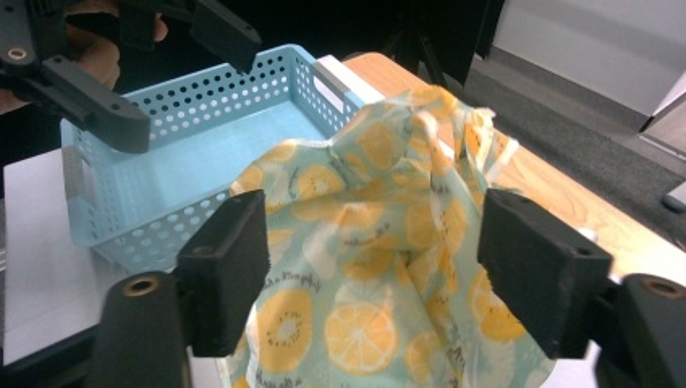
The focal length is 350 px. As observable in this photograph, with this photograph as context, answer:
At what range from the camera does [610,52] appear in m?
1.36

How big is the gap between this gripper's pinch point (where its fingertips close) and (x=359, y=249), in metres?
0.13

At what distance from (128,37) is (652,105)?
1730 mm

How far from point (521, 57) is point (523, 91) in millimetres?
187

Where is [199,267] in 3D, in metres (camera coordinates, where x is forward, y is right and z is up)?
(0.066, -0.027, -0.014)

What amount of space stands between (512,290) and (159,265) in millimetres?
341

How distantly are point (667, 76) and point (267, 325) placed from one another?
5.466ft

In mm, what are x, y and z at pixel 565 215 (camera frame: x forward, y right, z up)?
(397, 254, -25)

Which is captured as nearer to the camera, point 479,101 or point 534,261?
point 534,261

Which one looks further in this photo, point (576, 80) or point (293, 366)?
point (576, 80)

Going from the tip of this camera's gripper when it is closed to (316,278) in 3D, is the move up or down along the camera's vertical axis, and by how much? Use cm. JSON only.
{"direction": "down", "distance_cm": 4.8}

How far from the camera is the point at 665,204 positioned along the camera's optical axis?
1146 mm

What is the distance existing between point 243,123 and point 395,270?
34.3 cm

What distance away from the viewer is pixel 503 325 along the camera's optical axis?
0.16 meters

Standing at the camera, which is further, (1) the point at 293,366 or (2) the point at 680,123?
(2) the point at 680,123

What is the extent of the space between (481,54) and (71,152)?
1904 mm

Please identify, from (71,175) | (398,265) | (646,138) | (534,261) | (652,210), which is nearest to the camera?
(534,261)

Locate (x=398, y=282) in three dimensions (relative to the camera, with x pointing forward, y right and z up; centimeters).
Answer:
(24.7, 4.0, -6.2)

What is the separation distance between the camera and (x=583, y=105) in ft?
4.93

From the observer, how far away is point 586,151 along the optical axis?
1.34 m

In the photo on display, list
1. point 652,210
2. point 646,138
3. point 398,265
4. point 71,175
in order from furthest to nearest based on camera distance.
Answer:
point 646,138 > point 652,210 > point 71,175 > point 398,265

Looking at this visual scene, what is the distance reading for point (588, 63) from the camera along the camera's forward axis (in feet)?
4.72

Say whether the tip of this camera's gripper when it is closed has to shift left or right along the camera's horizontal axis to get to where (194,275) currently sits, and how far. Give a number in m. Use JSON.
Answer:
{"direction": "left", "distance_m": 0.037}

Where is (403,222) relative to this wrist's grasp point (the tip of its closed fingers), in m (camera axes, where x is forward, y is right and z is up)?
(0.121, 0.032, -0.012)

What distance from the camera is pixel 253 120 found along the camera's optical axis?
503 millimetres

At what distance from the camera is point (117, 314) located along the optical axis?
0.180 feet

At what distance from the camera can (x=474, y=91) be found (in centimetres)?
163.2
